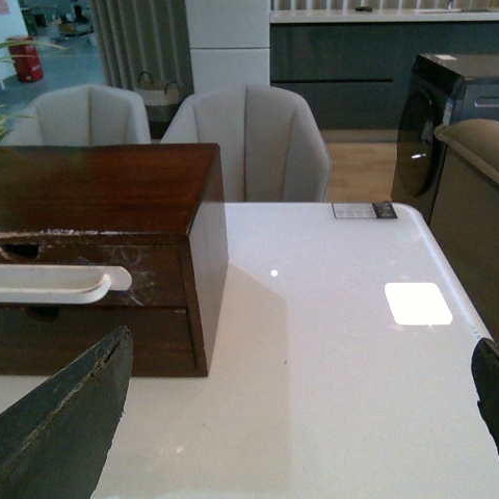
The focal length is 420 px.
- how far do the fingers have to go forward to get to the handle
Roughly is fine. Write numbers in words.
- twenty-eight centimetres
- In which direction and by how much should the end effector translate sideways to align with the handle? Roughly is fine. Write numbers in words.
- twenty-six centimetres left
